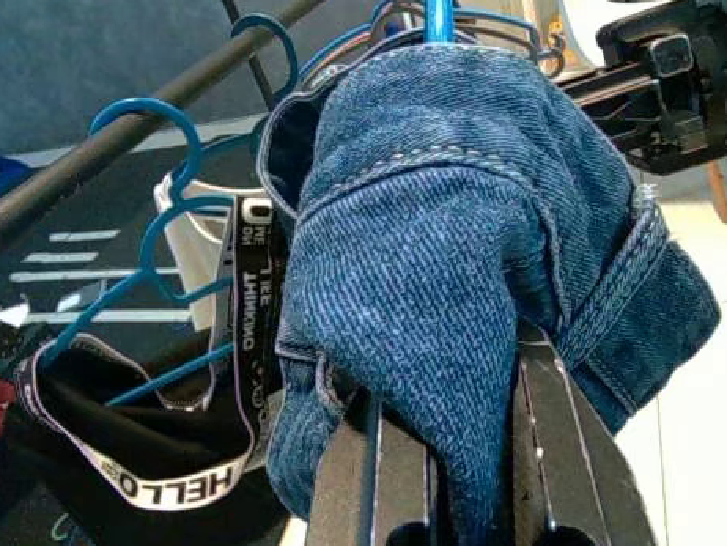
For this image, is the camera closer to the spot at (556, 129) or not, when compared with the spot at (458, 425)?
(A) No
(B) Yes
A
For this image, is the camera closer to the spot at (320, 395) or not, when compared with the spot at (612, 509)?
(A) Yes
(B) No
B
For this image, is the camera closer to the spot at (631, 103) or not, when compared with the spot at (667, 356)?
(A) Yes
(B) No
B
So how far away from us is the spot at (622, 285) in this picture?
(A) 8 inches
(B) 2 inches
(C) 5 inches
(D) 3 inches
C
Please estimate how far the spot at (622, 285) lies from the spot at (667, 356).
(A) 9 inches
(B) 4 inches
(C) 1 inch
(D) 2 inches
C
